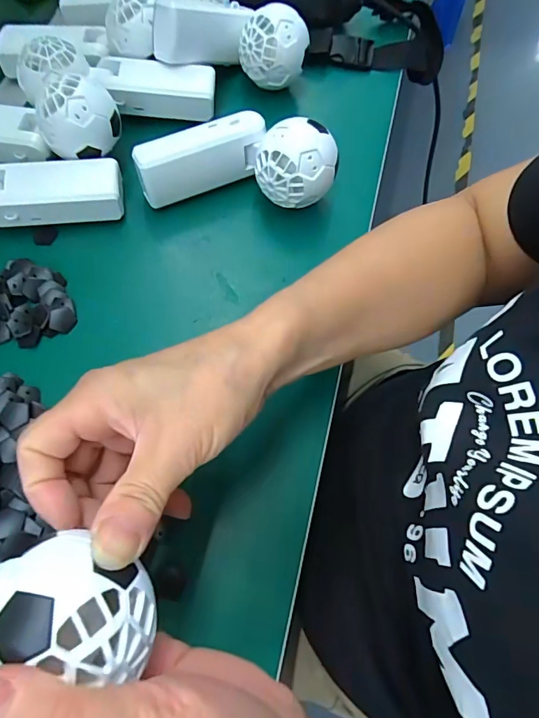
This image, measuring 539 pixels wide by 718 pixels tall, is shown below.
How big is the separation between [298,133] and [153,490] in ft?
0.874

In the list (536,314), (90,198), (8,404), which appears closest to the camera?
(536,314)

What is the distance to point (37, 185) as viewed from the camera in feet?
1.006

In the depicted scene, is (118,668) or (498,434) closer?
(118,668)

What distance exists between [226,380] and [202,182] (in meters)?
0.230

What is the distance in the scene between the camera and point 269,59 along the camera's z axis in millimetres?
372

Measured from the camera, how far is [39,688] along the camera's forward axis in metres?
0.111

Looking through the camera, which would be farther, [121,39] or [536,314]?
[121,39]

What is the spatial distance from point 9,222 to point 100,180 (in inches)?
3.10

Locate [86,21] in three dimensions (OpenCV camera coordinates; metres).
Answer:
(-0.194, -0.357, 0.422)

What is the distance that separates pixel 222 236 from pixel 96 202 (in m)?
0.101

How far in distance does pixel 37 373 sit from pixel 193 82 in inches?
11.26

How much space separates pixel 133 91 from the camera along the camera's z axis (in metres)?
0.356

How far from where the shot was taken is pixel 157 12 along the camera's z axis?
345 mm

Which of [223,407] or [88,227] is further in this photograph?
[88,227]

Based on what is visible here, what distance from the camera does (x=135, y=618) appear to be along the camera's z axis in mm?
140

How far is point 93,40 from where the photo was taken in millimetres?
386

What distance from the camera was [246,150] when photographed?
1.106ft

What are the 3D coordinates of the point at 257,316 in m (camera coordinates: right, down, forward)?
(-0.007, -0.021, 0.203)

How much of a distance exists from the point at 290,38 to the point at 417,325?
0.287 meters

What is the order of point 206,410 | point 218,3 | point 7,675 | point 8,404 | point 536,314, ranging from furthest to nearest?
1. point 218,3
2. point 8,404
3. point 536,314
4. point 206,410
5. point 7,675

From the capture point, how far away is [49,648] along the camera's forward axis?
0.392 feet

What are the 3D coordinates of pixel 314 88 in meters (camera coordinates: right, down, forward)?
(0.043, -0.274, 0.425)
